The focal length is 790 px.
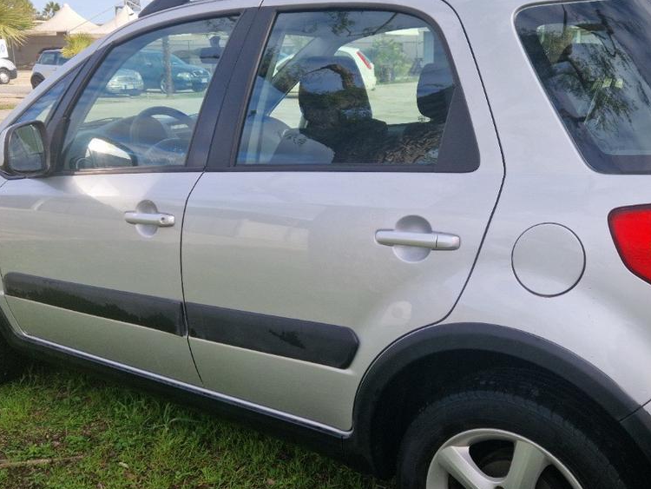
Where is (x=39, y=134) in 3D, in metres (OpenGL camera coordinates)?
(-1.05, 0.40, -3.01)

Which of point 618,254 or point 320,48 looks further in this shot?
point 320,48

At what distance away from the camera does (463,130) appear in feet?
6.58

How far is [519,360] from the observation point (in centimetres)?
185

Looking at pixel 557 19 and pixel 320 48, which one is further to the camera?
pixel 320 48

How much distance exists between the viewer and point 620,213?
1.71 metres

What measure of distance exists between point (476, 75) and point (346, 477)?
1.54 m

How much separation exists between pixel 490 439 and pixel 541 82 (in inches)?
35.2

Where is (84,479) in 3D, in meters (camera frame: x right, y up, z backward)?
(-0.86, -0.84, -2.91)

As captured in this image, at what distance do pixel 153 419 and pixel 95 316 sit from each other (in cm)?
64

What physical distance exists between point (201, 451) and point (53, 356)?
71 centimetres

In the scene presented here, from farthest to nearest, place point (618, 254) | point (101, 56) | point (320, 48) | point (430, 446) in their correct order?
point (101, 56) → point (320, 48) → point (430, 446) → point (618, 254)

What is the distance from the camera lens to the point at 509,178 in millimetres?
1885

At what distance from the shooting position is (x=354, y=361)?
2.16 m

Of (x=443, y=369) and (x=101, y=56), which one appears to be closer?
(x=443, y=369)

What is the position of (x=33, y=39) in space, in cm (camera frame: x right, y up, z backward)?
(-1887, 1328, -5333)

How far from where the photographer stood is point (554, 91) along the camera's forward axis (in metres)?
1.89

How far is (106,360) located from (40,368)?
102 cm

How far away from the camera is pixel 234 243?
236 cm

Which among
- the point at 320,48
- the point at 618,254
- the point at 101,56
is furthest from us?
the point at 101,56

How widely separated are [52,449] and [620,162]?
2409 mm

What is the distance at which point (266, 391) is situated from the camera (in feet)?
7.99

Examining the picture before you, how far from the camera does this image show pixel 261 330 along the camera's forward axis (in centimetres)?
235
